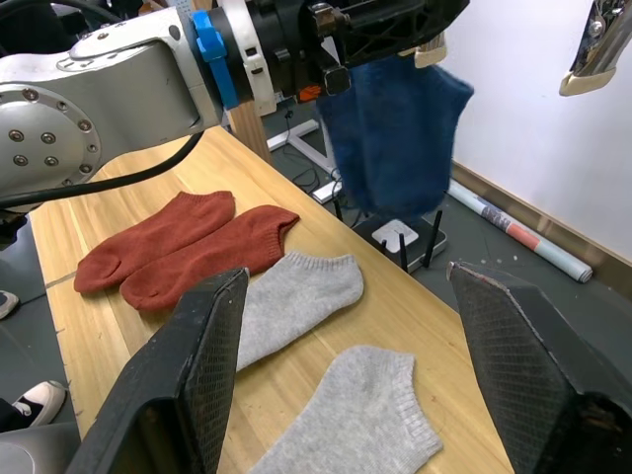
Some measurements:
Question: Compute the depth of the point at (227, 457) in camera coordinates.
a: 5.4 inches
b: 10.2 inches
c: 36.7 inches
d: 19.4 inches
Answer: b: 10.2 inches

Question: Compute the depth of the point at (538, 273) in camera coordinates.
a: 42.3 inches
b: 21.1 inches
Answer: a: 42.3 inches

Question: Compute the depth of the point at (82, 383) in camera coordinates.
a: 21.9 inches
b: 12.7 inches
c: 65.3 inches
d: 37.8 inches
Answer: b: 12.7 inches

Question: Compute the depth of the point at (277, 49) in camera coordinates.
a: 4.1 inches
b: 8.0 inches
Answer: b: 8.0 inches

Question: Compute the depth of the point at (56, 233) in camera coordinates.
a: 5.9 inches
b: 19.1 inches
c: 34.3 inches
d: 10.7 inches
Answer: b: 19.1 inches

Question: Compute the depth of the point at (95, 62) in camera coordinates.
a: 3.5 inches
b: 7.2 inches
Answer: b: 7.2 inches

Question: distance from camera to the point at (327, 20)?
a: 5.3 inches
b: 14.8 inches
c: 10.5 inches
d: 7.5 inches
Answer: d: 7.5 inches

